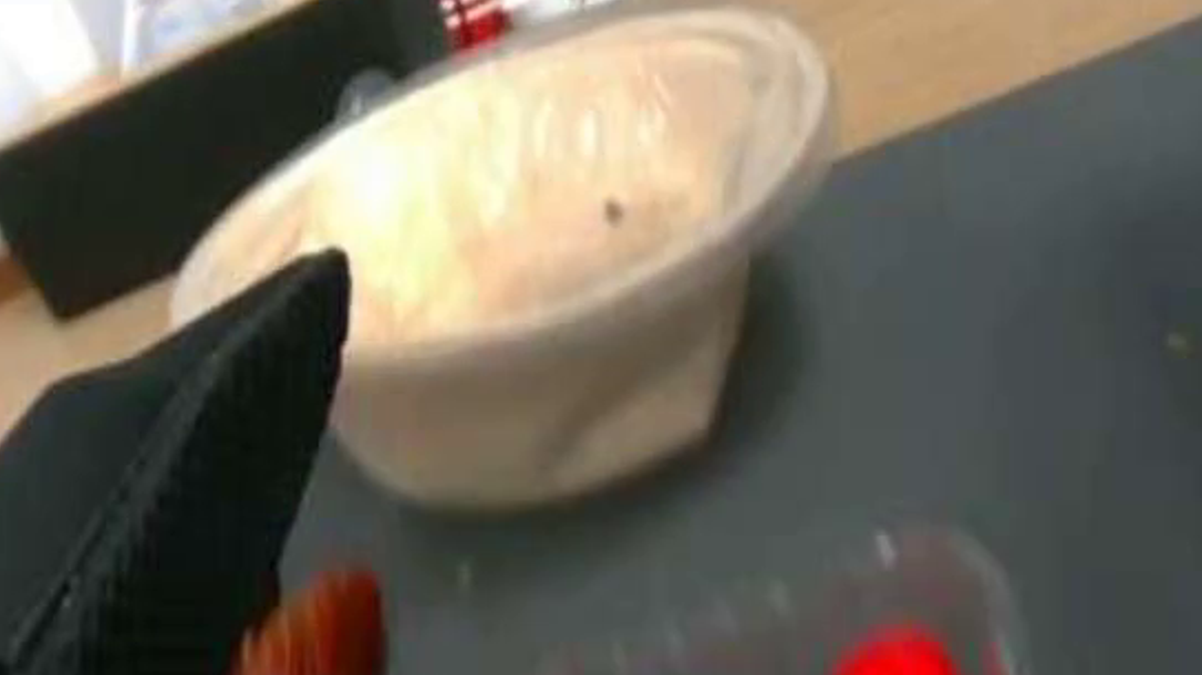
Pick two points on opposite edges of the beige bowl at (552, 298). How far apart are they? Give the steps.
Physical span ≈ 14.7 cm
Opposite edges: (439, 73), (637, 468)
Span in the image = sqrt((637 - 439)^2 + (468 - 73)^2) = 442 px
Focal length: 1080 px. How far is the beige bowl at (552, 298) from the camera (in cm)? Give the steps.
Distance = focal length * physical span / span in the image = 1080 * 14.7 / 442 = 35.9 cm
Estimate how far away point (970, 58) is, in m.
0.410
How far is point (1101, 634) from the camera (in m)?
0.218
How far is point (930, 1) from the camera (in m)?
0.458
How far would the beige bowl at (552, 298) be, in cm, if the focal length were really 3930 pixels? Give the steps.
Distance = focal length * physical span / span in the image = 3930 * 14.7 / 442 = 130.7 cm
